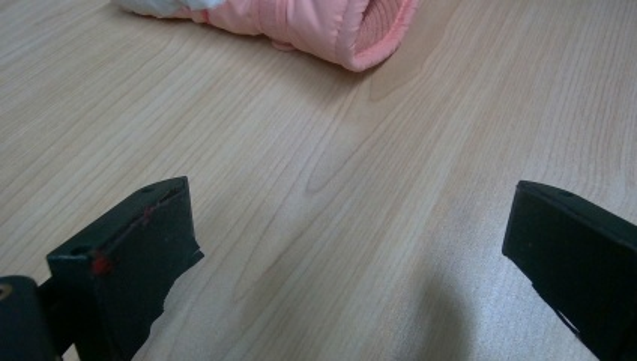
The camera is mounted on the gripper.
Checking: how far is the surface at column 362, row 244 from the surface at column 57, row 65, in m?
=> 0.206 m.
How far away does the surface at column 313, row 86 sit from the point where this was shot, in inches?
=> 6.6 in.
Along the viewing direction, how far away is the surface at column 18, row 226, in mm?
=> 138 mm.
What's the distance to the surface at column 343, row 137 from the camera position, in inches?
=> 5.9 in.
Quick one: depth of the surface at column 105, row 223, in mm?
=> 67 mm.
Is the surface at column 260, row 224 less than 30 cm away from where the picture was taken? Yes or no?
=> Yes.
